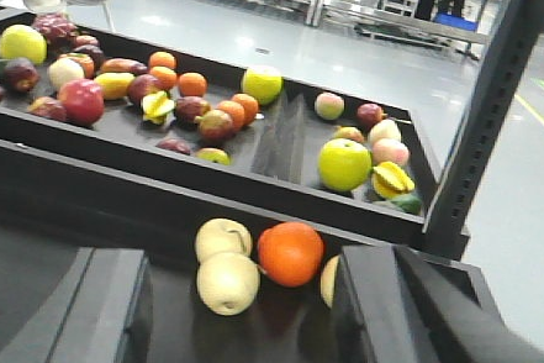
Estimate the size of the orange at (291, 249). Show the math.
Actual size ≈ 9.0 cm
Opposite edges: (291, 222), (291, 287)
Size in the image = 287 - 222 = 65 px
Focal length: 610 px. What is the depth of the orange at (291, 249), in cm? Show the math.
Depth = focal length × actual size / size in the image = 610 × 9.0 / 65 = 84.5 cm
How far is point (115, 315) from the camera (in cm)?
10.0
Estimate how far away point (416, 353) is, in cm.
9.4
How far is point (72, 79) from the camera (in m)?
1.381
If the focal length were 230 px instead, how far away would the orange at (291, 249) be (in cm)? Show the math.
Depth = focal length × actual size / size in the image = 230 × 9.0 / 65 = 31.8 cm
